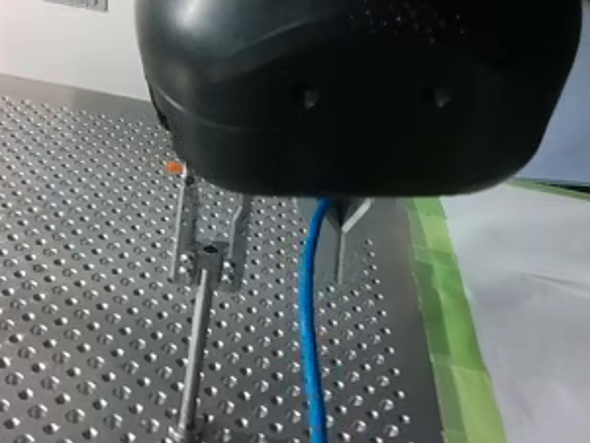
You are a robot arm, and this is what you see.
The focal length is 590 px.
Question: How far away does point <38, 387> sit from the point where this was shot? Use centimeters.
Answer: Roughly 33.3 centimeters from the viewpoint.

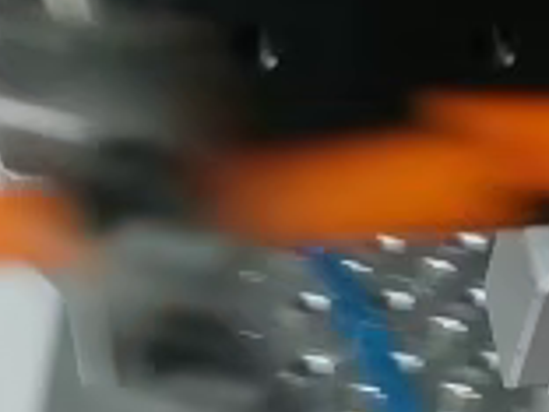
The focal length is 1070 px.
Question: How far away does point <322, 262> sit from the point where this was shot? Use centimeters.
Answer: Roughly 26.1 centimeters from the viewpoint.

